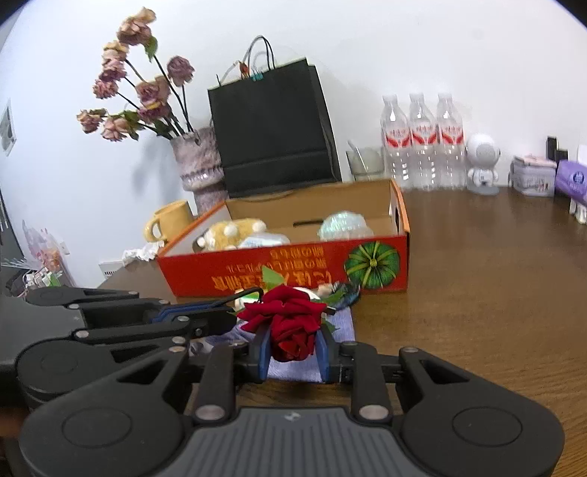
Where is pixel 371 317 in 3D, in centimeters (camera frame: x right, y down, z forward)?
(7.9, 7.9, 26.4)

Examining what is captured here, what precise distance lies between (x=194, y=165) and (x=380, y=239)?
1.746 feet

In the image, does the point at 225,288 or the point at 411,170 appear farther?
the point at 411,170

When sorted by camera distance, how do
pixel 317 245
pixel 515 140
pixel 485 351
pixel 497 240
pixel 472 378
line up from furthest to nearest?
pixel 515 140 → pixel 497 240 → pixel 317 245 → pixel 485 351 → pixel 472 378

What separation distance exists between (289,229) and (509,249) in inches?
15.01

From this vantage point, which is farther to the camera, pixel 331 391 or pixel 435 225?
pixel 435 225

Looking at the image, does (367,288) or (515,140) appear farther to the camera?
(515,140)

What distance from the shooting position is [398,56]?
504mm

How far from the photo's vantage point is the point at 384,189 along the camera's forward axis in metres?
0.461

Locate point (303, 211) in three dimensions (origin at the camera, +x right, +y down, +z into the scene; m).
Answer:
(0.018, -0.050, 0.519)

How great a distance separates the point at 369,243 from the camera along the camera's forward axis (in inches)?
10.61

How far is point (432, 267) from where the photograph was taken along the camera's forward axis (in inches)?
12.46

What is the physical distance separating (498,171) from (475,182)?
0.327 ft

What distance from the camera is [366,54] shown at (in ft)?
1.721

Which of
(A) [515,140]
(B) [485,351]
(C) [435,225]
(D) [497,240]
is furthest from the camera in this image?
(A) [515,140]

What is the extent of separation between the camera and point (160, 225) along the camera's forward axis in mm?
632

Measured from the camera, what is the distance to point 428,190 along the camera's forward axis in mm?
584

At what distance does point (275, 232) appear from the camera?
53.3cm

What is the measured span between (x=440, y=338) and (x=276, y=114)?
514mm

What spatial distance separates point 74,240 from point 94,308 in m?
1.512

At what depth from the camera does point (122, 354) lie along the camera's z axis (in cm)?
10.0

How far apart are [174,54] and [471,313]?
0.905m

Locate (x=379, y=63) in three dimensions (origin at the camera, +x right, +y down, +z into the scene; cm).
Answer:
(19.4, -40.9, 52.7)
